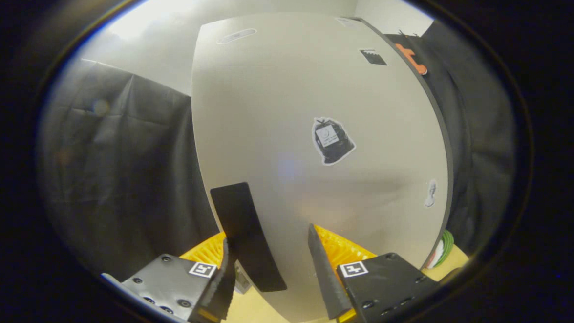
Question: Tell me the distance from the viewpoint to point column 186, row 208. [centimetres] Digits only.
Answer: 66.7

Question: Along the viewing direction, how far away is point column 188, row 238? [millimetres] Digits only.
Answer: 600

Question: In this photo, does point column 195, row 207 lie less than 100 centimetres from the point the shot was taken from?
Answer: yep

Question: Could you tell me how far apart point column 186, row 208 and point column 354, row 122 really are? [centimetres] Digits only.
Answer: 84.1

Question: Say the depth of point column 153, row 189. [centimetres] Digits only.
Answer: 52.8

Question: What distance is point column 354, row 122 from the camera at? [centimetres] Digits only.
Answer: 15.0

